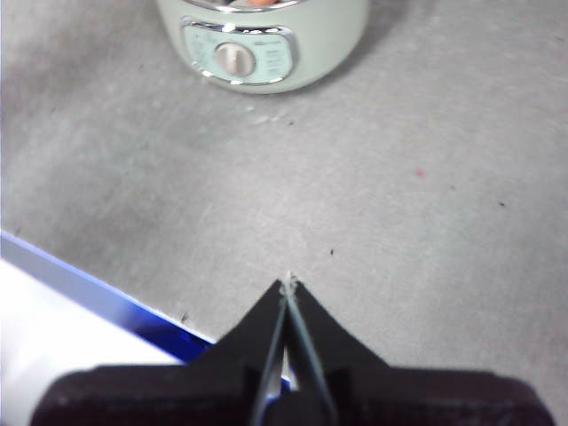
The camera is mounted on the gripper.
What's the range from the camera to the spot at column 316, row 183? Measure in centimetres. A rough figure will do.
44
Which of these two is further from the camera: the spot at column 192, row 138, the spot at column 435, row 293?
spot at column 192, row 138
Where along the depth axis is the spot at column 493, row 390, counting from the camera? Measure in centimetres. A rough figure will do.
6
